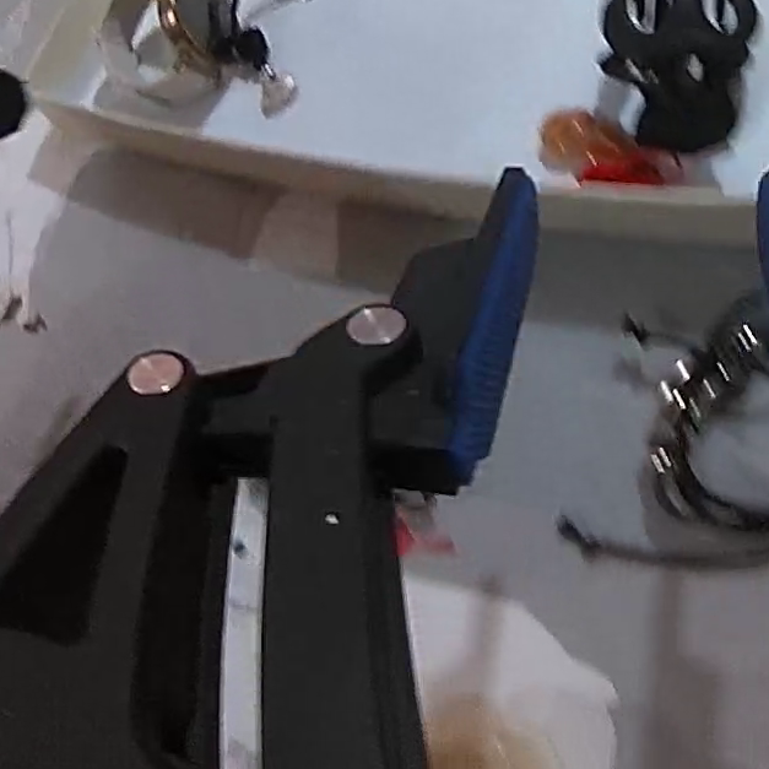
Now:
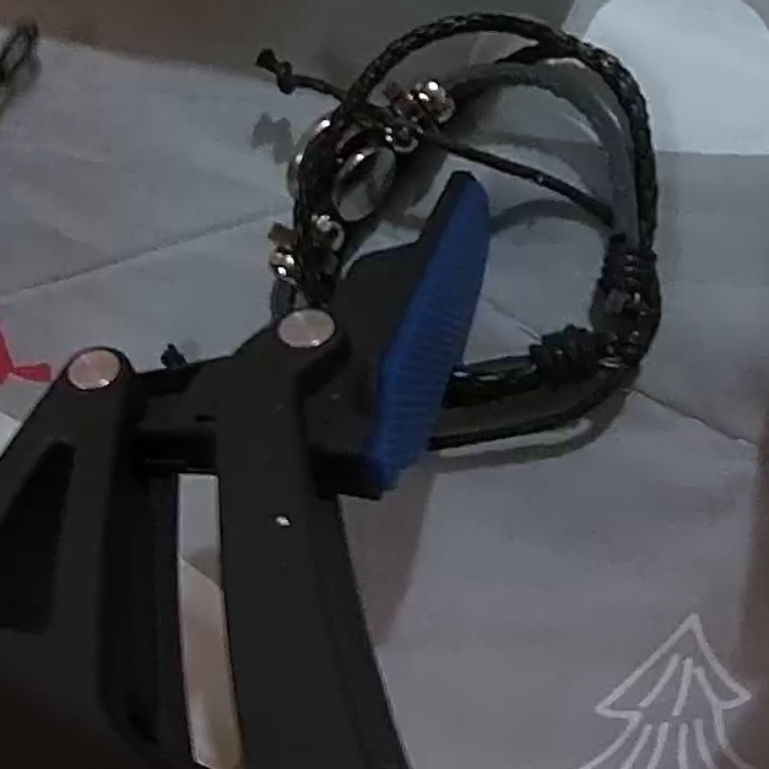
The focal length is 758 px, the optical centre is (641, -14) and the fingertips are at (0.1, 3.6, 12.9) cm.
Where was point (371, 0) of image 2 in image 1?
[694, 272]
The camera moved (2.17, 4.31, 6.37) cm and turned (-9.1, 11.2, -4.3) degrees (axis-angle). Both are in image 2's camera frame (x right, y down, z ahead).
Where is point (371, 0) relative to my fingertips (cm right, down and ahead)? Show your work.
Match in image 1: (694, 272)
Lens distortion: too large to triangulate
Estimated depth: about 14.3 cm
Right of the camera: about -5.4 cm
Down from the camera: about 0.3 cm
From the fingertips = (right, down, depth) - fingertips = (-5.4, 0.3, 14.3) - (0.1, 3.6, 12.9) = (-5.5, -3.3, 1.4) cm
Between the fingers? no
